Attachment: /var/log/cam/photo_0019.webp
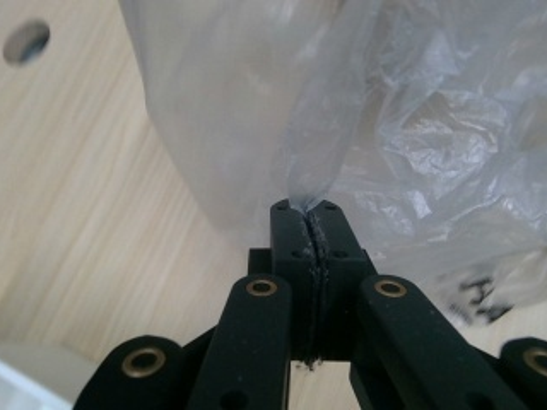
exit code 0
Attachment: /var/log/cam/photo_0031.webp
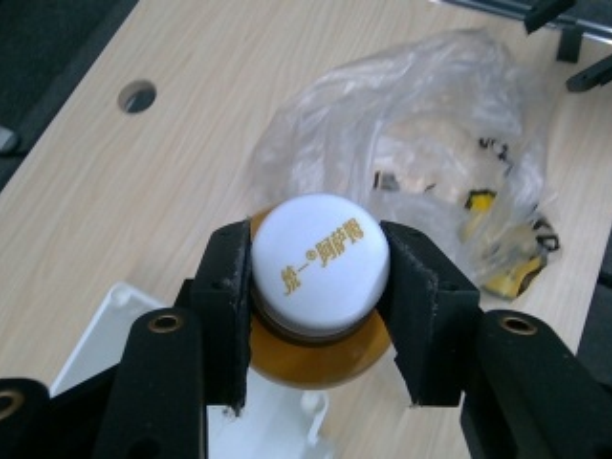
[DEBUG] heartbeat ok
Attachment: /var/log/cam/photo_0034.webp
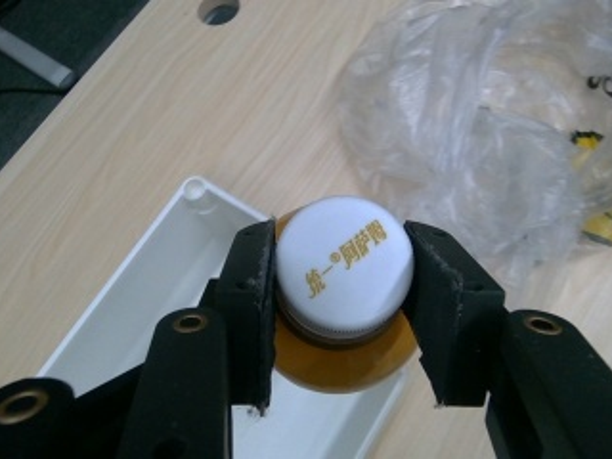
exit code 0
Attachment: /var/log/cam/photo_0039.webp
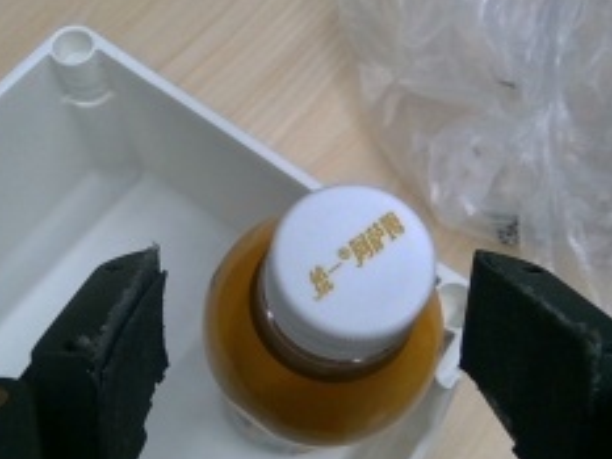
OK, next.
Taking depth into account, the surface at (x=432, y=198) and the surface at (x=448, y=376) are 11.5cm apart.
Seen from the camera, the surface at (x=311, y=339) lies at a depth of 10.2cm.
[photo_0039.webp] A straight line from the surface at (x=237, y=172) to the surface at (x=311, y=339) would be 13.5cm long.
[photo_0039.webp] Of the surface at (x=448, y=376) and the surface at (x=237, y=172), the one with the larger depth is the surface at (x=237, y=172).
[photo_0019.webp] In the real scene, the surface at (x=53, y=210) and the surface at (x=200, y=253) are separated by 12.2cm, point to point.
